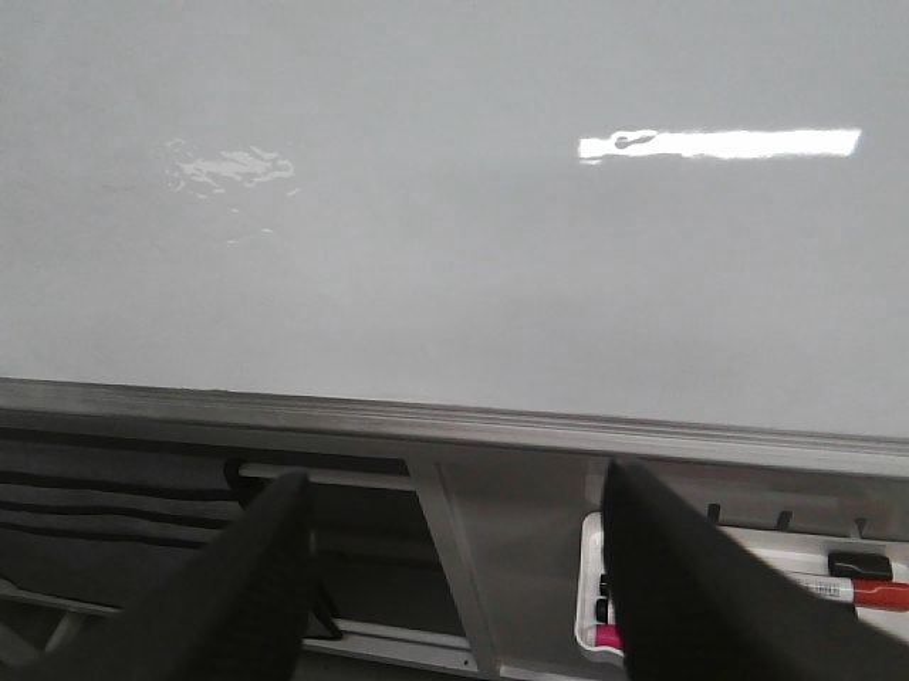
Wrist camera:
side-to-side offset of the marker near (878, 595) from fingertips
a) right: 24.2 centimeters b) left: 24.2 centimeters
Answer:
a
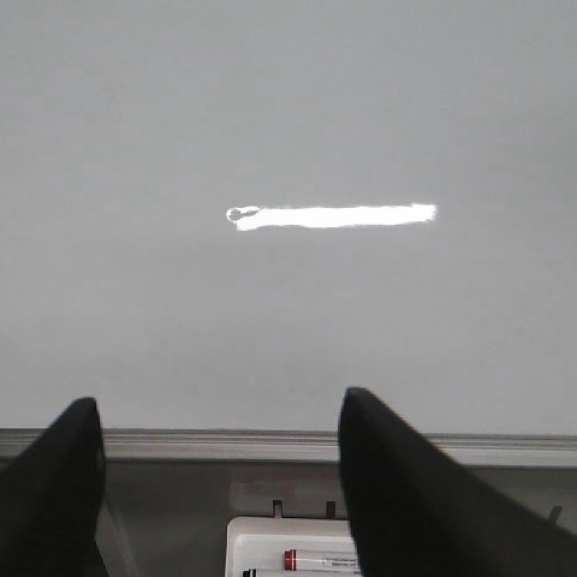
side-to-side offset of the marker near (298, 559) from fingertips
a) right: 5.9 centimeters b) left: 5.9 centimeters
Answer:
a
